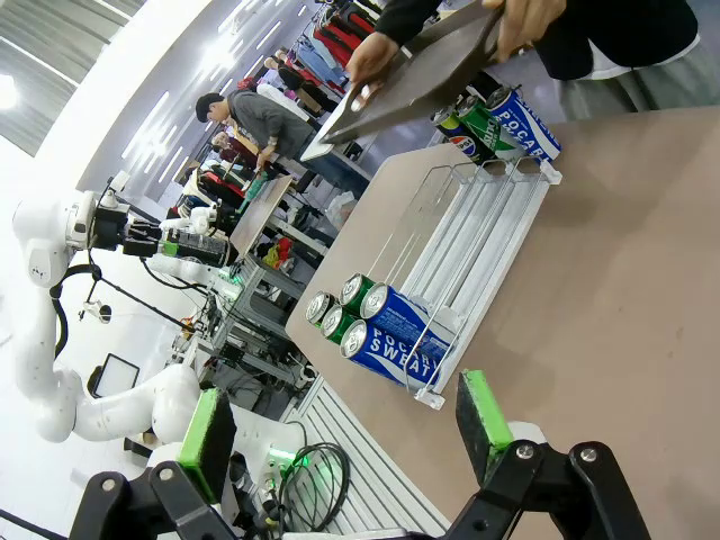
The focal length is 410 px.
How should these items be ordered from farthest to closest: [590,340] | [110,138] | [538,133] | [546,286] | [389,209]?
[110,138]
[389,209]
[538,133]
[546,286]
[590,340]

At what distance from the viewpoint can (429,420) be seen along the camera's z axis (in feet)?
1.70

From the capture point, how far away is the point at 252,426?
0.94 m

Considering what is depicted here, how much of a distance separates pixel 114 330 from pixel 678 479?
2938 millimetres

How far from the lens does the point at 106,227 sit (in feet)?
2.12

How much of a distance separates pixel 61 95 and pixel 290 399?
3.58 m

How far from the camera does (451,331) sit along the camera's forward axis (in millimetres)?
539

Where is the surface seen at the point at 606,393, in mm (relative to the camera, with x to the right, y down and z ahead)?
(238, 110, 336)

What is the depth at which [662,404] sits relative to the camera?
0.921 feet

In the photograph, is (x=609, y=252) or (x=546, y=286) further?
(x=546, y=286)

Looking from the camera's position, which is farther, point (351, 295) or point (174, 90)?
point (174, 90)

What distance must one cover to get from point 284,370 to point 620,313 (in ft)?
8.41

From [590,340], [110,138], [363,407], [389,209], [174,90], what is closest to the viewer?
[590,340]

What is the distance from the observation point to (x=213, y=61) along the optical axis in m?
3.90

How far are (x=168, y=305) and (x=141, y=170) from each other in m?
2.10

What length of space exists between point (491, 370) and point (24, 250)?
0.83 meters

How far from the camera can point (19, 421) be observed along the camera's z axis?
2.36 meters

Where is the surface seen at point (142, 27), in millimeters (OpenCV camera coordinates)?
(-2147, -2472, 3068)

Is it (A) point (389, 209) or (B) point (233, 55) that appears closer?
(A) point (389, 209)

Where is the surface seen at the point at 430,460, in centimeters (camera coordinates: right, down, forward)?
(8.8, 22.9, 47.7)

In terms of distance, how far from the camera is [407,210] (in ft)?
2.89

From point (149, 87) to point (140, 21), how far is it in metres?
0.72

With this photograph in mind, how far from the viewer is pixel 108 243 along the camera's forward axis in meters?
0.67
